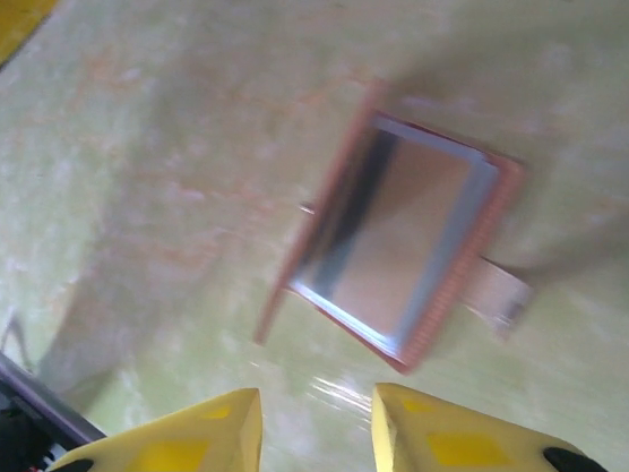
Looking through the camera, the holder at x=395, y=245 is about 0.211 metres away.
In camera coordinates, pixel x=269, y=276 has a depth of 0.251 metres.
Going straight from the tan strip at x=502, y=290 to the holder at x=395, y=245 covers 0.051 metres.
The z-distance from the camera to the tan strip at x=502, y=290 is 0.185 metres.
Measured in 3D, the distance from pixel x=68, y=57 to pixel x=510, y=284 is 0.402 metres.
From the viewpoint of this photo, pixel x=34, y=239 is 0.401 metres away.
